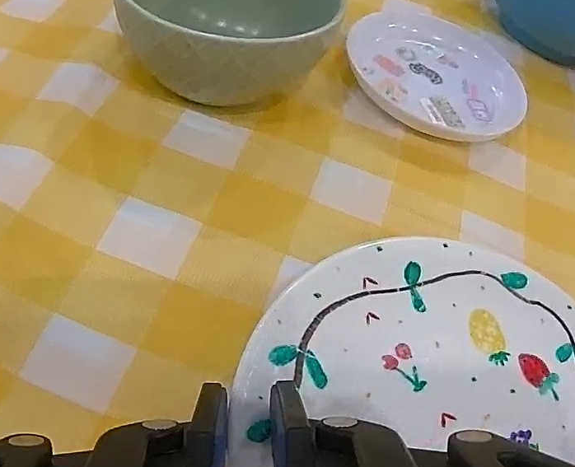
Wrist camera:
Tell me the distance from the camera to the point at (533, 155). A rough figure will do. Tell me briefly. About 0.28 metres.
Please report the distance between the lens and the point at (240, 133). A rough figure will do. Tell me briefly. 0.25 metres.
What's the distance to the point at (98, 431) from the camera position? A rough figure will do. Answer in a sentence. That's 0.16 metres.
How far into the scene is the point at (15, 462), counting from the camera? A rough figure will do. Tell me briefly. Somewhere near 0.08 metres.
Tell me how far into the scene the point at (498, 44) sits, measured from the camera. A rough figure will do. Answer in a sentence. It's 0.34 metres away.
